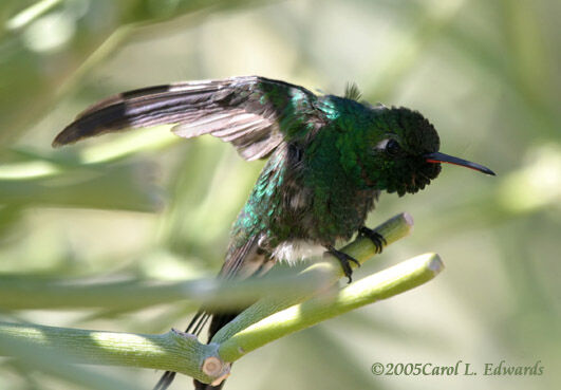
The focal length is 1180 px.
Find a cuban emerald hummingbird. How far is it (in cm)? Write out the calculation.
Pixel: (297, 165)
Edge pixels: (62, 130), (490, 171)
Apparent size = √((490 - 62)² + (171 - 130)²) = 430 px
True size ≈ 10.3 cm
Distance from the camera = focal length × true size / apparent size = 1180 × 10.3 / 430 = 28.3 cm
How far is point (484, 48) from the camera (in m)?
0.306
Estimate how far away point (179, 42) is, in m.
0.345
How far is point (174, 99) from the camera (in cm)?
24.7
